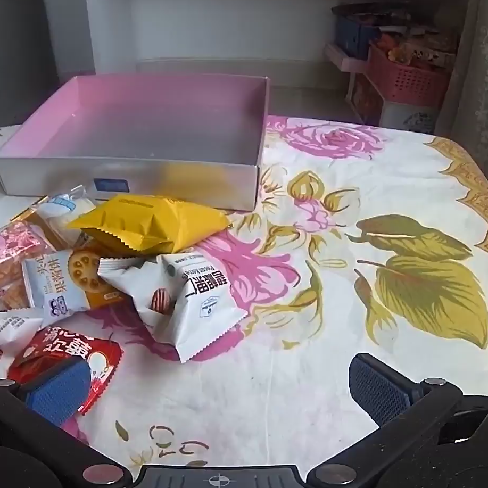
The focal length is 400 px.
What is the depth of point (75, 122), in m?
0.44
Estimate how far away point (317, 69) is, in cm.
117.7
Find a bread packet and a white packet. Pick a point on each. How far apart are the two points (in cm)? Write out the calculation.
Bread packet: pixel (64, 284), depth ≈ 24.4 cm
White packet: pixel (182, 299), depth ≈ 21.5 cm
Gap in the image plane ≈ 8.1 cm
Depth gap = 24.4 - 21.5 = 2.9 cm
Distance = √(gap in the image plane² + depth gap²) = √(8.1² + 2.9²) = 8.6 cm
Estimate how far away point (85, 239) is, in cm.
26.8
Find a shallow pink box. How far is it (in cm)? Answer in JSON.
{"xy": [173, 135], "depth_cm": 41.3}
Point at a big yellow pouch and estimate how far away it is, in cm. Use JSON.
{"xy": [144, 224], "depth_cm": 22.7}
